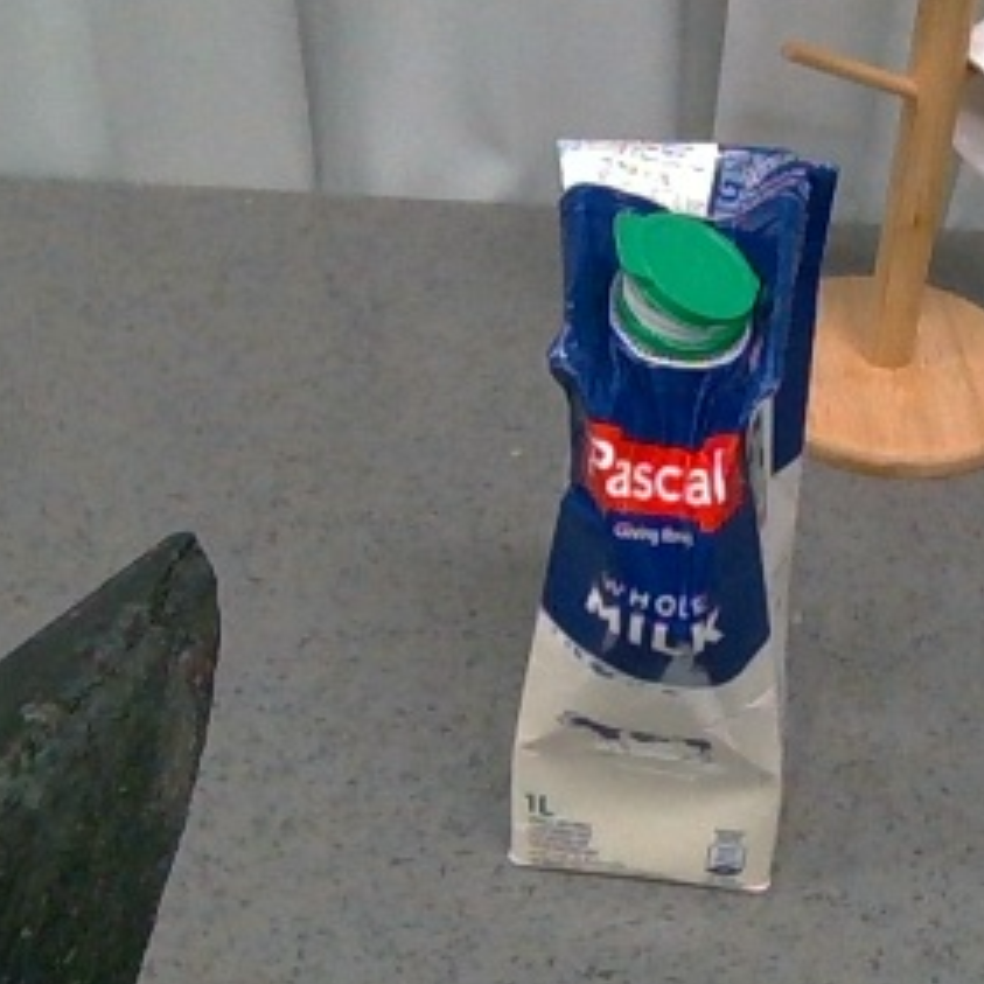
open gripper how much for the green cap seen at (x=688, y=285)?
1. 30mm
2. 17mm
1
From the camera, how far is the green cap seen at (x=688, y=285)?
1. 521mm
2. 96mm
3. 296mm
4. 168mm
3
